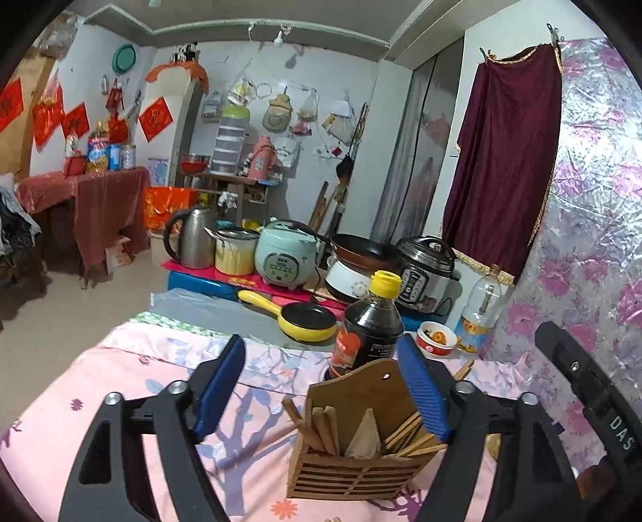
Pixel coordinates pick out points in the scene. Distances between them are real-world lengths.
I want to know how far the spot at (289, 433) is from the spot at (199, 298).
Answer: ~507 millimeters
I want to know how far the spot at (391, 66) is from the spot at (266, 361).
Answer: ~2479 millimeters
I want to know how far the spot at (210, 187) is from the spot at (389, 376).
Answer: ~2077 millimeters
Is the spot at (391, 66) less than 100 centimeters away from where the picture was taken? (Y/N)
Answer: N
